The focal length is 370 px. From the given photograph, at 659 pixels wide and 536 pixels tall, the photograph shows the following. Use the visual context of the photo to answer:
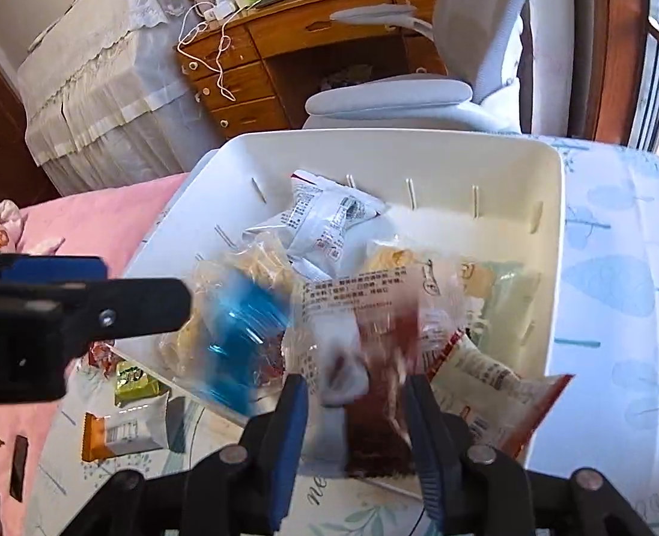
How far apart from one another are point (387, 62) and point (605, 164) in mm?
1365

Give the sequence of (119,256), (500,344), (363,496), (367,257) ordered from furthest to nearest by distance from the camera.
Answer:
(119,256) → (367,257) → (500,344) → (363,496)

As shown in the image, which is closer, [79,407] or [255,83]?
[79,407]

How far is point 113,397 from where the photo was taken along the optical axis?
0.332 meters

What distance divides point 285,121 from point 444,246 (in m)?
1.197

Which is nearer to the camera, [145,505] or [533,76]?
[145,505]

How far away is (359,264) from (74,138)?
1969mm

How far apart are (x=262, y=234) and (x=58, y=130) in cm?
206.7

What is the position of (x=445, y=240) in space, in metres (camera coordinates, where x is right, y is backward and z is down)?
(0.102, -0.314, -0.025)

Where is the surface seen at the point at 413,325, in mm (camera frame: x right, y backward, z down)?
(46, -196, 31)

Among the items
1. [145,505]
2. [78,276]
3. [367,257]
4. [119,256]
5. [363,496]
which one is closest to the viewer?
[145,505]

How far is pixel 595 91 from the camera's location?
612mm

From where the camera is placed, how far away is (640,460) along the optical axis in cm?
15.5

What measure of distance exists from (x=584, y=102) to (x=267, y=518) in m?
1.007

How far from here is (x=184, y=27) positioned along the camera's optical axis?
3.909 feet

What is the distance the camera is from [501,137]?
0.243m

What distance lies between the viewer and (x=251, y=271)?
279 mm

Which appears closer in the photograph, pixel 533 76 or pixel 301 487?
pixel 301 487

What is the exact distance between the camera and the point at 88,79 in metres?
1.280

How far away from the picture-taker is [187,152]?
1.490 m

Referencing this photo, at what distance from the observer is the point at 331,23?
3.105ft

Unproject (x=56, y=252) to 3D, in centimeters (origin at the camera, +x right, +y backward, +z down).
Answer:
(-82.5, -88.7, -5.8)

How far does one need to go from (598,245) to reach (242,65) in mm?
1258
